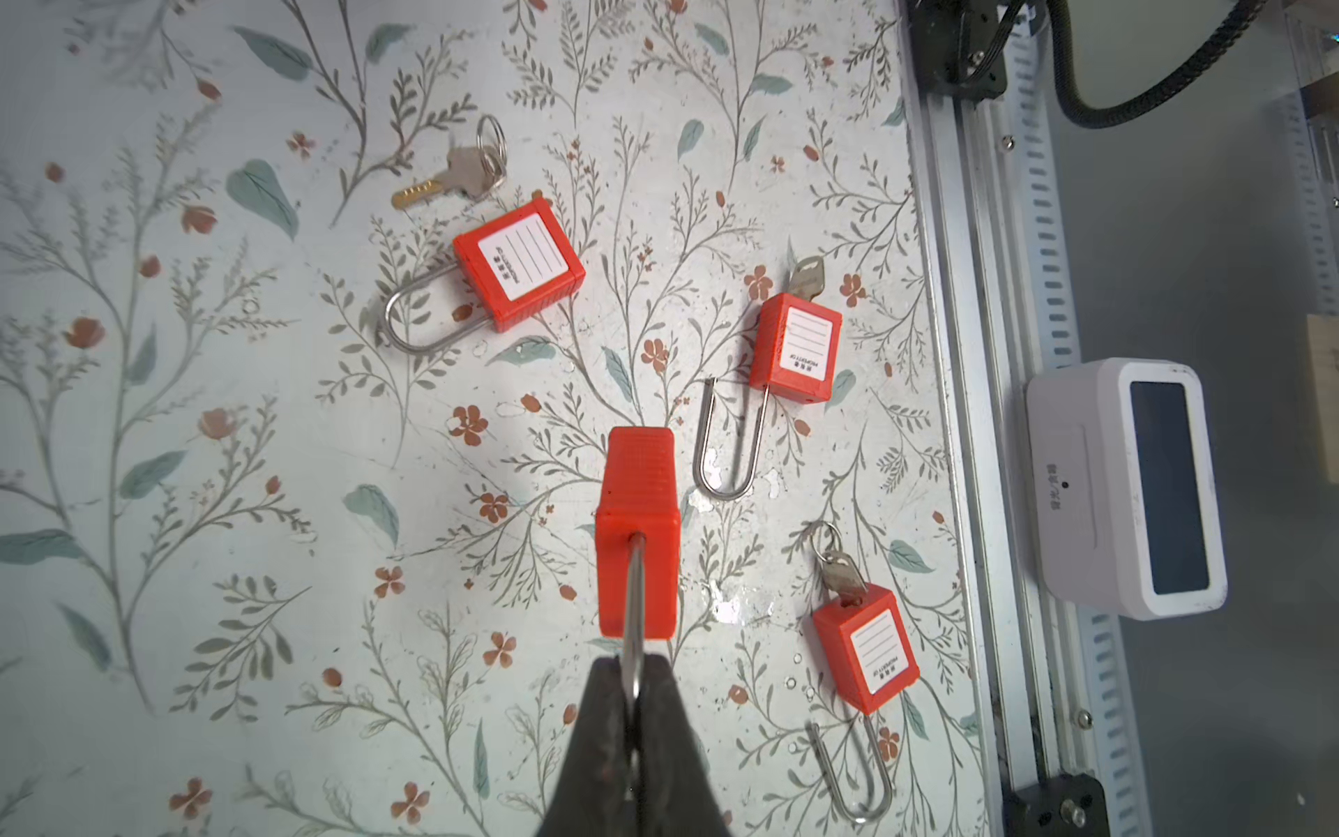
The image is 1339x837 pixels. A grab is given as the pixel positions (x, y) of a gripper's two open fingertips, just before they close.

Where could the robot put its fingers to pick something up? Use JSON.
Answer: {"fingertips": [[788, 672], [908, 582]]}

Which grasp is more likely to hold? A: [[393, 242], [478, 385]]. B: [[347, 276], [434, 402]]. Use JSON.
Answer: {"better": "A", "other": "slips"}

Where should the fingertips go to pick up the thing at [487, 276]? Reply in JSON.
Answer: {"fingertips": [[444, 229], [517, 354]]}

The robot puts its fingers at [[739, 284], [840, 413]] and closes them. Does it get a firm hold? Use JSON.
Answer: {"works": true}

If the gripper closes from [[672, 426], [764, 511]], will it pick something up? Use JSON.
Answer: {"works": false, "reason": "off_balance"}

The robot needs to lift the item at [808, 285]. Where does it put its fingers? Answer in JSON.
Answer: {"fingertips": [[734, 338], [820, 423]]}

